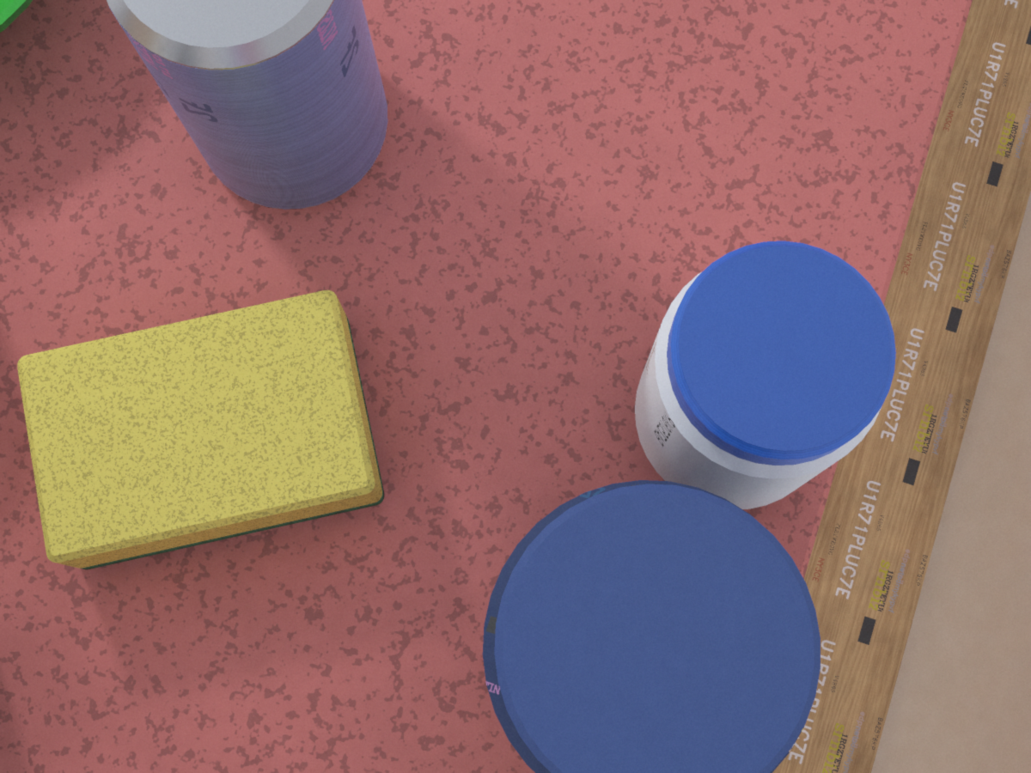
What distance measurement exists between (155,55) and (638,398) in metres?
0.179

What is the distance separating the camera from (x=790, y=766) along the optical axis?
1289 mm

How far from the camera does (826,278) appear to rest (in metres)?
0.372

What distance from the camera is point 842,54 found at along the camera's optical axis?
19.36 inches

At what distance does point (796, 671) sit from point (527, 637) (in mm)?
65

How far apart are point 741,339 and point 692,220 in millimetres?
120

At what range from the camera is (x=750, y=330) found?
36.9 centimetres

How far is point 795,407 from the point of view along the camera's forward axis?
36.5 centimetres

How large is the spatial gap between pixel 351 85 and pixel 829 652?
101.3 cm

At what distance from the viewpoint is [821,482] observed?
18.17 inches

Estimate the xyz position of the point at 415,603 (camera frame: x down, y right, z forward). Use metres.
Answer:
(0.070, -0.032, 0.455)

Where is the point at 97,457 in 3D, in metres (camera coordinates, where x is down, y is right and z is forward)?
(0.022, -0.129, 0.432)

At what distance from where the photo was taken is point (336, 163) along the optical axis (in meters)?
0.452

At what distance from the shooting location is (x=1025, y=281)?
130.7 cm

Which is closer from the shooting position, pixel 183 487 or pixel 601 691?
pixel 601 691

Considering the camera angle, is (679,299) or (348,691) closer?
(679,299)

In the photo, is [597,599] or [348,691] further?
[348,691]
